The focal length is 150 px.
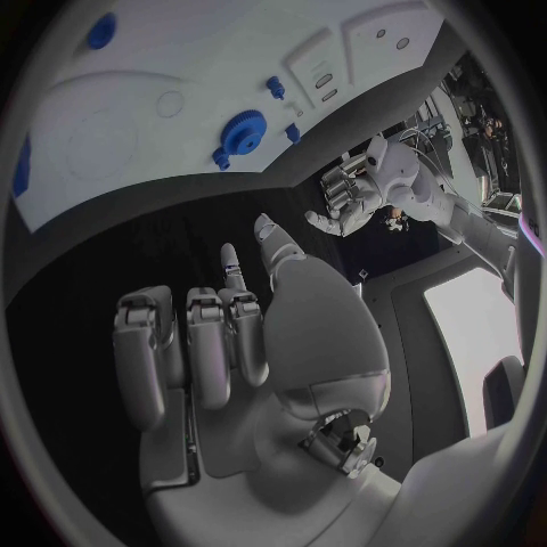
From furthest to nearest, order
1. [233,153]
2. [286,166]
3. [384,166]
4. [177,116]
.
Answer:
[286,166]
[384,166]
[233,153]
[177,116]

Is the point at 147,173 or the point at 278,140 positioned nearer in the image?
the point at 147,173

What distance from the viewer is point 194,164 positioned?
6.71 inches

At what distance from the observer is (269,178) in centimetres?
42.0

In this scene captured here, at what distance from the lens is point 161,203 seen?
19.5 centimetres

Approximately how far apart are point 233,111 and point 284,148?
178mm

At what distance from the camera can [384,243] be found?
2.651 metres

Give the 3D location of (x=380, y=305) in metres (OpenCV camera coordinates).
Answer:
(1.919, 0.452, 2.230)

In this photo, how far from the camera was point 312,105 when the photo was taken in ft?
0.564

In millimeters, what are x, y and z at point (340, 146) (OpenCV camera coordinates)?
(245, -353, 430)

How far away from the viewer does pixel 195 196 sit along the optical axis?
257 millimetres

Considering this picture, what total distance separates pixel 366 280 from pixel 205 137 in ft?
12.356

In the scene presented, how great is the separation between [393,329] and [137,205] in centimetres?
258.6

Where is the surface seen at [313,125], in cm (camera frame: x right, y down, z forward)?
(8.5, -22.6, 23.5)

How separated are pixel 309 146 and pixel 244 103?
0.886ft

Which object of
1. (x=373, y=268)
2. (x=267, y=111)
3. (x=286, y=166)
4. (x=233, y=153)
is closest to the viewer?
(x=267, y=111)

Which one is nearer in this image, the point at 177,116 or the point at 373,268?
the point at 177,116

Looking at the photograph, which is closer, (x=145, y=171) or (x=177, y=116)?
(x=177, y=116)

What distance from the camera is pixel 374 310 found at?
2250 millimetres

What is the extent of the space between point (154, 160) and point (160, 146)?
0.017m

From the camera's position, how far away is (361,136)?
400 millimetres

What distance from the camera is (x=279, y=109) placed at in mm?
159

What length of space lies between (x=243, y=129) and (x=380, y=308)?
2864 millimetres
